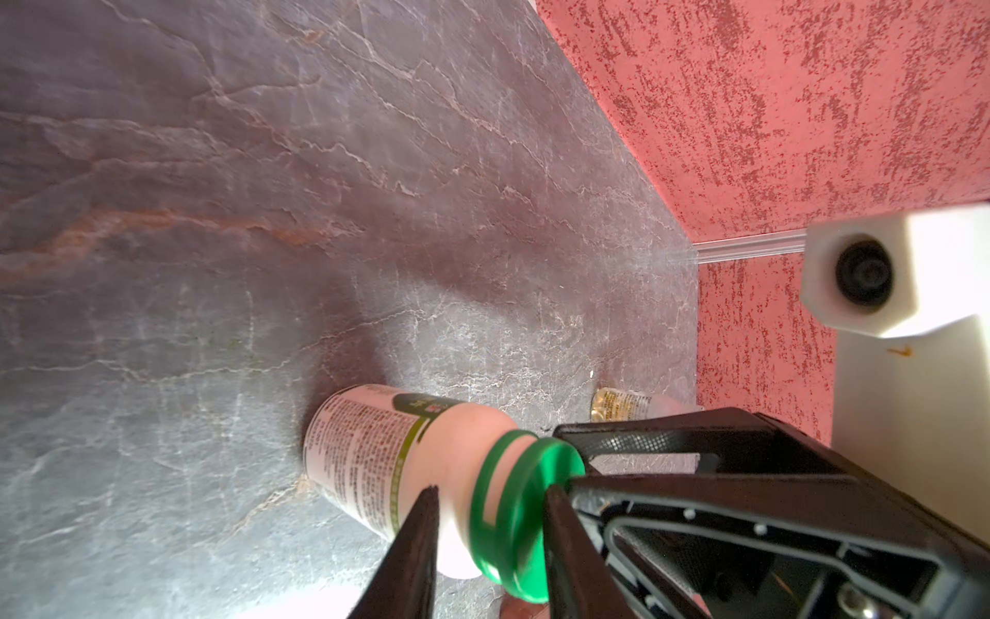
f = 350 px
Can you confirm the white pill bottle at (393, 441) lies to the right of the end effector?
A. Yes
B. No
B
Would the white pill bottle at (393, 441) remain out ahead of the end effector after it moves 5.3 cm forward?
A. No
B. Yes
A
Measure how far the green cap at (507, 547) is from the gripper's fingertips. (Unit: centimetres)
1.0 cm
